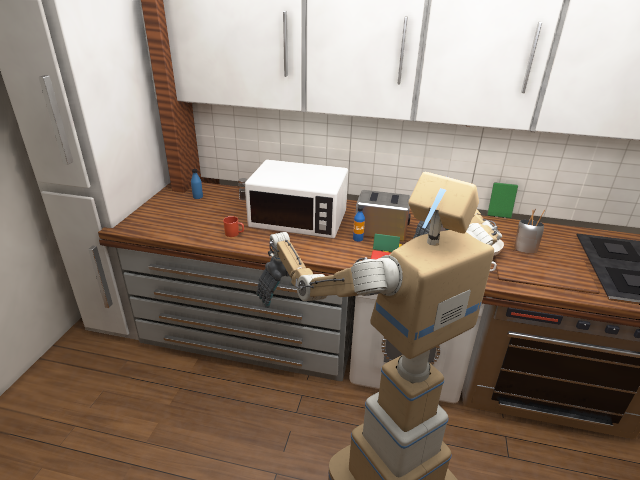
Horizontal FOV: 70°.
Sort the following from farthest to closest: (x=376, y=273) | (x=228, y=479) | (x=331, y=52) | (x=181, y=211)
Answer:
(x=181, y=211) > (x=331, y=52) > (x=228, y=479) > (x=376, y=273)

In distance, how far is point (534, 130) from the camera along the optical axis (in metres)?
2.537

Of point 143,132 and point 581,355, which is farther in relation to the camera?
point 143,132

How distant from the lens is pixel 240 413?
268.2cm

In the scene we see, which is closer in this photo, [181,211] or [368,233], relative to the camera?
[368,233]

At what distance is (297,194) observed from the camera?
254.5 centimetres

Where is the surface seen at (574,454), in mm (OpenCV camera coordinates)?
(1401, 1181, 2498)

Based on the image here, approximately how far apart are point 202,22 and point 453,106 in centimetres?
150.7

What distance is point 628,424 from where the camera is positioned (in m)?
2.513

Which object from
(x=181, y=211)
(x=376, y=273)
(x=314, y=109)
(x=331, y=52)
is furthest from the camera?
(x=181, y=211)

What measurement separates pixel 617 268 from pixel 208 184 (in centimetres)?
259.0

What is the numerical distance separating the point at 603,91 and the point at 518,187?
0.715 m

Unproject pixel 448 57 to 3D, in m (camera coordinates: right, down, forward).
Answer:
(0.682, -0.969, 2.408)

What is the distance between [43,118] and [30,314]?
1297 mm

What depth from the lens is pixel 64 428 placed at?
101.29 inches

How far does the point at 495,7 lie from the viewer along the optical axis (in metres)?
2.247

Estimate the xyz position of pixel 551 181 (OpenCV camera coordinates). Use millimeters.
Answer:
(1426, -360, 2795)

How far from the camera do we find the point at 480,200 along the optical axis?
2958 millimetres

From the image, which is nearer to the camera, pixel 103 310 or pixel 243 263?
pixel 243 263

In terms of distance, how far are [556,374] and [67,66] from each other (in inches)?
117.15

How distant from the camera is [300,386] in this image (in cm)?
286.2

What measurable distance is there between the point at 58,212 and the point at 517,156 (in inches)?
109.02

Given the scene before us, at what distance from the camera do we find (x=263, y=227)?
2.710 metres
